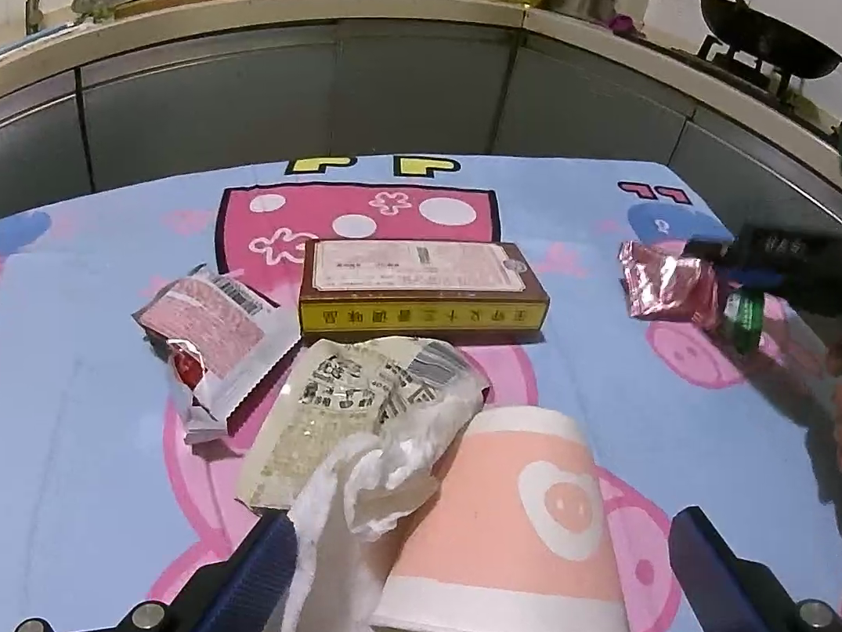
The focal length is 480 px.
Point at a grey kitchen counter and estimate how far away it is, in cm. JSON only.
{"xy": [330, 67], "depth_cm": 59.4}
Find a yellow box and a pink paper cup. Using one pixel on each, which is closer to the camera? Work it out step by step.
Yellow box: pixel (417, 294), depth ≈ 22.4 cm
Pink paper cup: pixel (519, 536), depth ≈ 14.2 cm
Comparison: 14.2 < 22.4
Closer: pink paper cup
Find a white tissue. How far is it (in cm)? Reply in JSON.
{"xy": [348, 560], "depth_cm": 12.9}
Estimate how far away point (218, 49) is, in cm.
45.3
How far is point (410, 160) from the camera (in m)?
0.380
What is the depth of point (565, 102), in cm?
76.5
